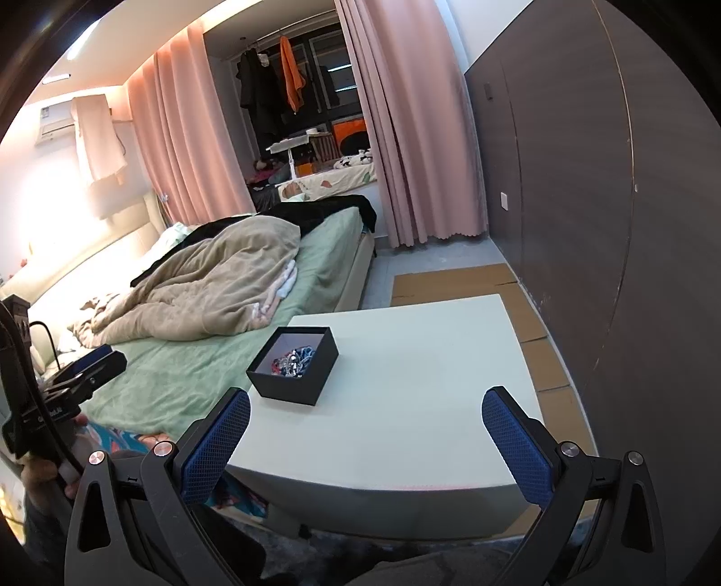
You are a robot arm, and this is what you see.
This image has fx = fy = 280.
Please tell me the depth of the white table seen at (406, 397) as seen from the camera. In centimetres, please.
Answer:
36.3 cm.
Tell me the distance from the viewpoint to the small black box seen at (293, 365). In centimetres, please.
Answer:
41.8 cm.
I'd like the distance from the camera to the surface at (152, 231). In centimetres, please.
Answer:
196.9 cm.
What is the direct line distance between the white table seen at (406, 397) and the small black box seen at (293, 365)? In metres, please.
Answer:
0.179 m.
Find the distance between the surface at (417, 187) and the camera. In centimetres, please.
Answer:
165.2 cm.
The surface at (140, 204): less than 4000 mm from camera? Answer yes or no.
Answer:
Yes.
